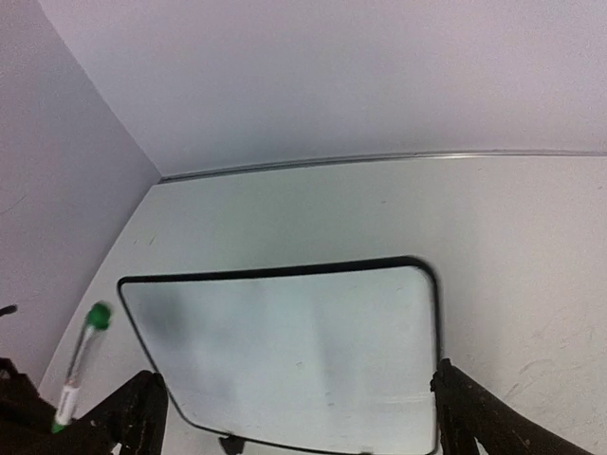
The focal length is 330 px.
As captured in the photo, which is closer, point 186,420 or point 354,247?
point 186,420

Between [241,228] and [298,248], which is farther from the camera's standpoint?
[241,228]

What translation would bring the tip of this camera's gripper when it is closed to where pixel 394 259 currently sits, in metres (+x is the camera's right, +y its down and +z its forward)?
(0.057, -0.033, 0.098)

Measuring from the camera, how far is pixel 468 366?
301mm

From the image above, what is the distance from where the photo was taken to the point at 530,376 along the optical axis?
0.858 ft

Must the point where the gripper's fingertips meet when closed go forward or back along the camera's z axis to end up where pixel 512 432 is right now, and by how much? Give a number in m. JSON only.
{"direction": "back", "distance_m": 0.041}

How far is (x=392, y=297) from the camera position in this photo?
0.197 metres

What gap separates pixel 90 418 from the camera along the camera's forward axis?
0.061 meters

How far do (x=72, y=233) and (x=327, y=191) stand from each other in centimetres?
59.9

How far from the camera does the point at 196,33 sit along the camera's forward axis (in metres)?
0.497

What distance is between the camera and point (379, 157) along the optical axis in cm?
58.5

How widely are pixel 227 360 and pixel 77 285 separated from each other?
1.994 feet

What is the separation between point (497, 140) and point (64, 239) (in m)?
0.922

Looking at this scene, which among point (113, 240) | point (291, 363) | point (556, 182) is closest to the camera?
point (291, 363)

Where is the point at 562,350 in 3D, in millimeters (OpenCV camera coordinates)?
(294, 134, 260)

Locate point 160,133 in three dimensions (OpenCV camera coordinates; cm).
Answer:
(-34.2, -24.3, 75.3)

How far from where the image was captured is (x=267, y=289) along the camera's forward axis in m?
0.228

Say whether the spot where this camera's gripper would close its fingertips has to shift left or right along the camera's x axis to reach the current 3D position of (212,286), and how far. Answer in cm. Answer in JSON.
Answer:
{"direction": "left", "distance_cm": 6.7}

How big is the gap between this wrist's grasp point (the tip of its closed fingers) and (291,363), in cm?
16.2

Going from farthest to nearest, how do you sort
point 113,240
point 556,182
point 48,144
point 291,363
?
point 113,240, point 48,144, point 556,182, point 291,363

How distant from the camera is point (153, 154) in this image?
2.729 feet

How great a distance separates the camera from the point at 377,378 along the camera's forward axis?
0.732 feet

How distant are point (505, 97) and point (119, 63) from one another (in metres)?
0.765

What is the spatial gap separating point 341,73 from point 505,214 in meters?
0.335

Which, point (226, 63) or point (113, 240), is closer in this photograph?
point (226, 63)

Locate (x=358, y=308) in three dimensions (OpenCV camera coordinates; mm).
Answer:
(41, 52, 208)

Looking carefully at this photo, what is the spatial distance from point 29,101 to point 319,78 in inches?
25.21
